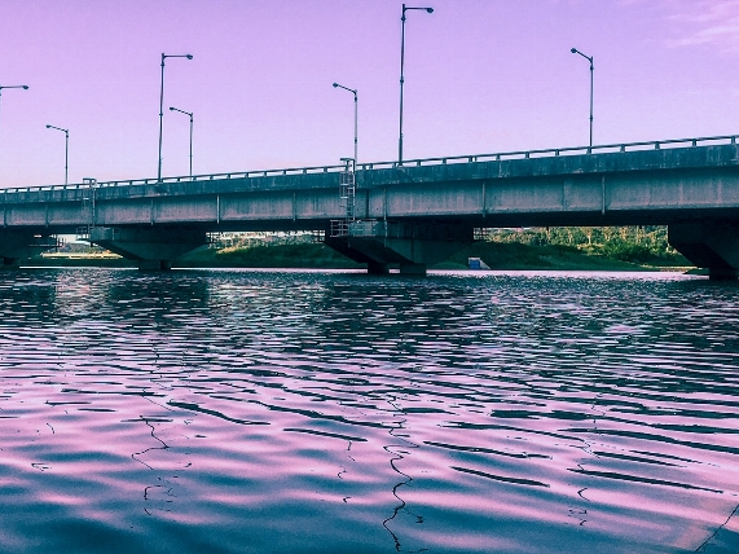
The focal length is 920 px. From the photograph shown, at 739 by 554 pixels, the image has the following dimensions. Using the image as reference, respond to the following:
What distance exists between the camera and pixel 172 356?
1696 centimetres

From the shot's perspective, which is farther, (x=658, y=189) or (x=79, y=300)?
(x=658, y=189)

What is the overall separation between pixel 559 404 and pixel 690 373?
4.17 meters

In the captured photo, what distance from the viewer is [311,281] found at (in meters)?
62.5

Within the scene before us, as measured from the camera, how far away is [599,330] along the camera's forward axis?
23386 millimetres

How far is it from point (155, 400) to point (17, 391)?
2.10 m

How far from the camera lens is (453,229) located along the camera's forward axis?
2950 inches

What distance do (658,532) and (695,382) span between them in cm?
796

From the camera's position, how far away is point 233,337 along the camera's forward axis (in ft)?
69.2

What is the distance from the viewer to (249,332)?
22.6 meters

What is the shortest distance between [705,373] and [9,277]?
56512 millimetres

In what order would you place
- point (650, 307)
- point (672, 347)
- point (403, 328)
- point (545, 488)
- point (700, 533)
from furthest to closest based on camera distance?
point (650, 307), point (403, 328), point (672, 347), point (545, 488), point (700, 533)

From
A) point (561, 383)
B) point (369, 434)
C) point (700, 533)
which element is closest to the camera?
point (700, 533)

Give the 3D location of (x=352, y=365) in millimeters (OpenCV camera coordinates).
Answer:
(-275, 1496, 15748)

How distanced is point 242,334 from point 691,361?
1034 cm

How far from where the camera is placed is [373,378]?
14.0 metres

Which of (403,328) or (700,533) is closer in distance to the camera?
(700,533)

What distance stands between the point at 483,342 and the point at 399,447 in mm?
11320

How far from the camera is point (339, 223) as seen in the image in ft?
232

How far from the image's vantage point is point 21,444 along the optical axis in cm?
900

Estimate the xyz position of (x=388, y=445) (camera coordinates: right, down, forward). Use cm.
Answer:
(19, 161, 893)

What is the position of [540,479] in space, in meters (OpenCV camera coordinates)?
(1.39, 1.64, 7.53)

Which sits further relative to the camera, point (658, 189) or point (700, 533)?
point (658, 189)
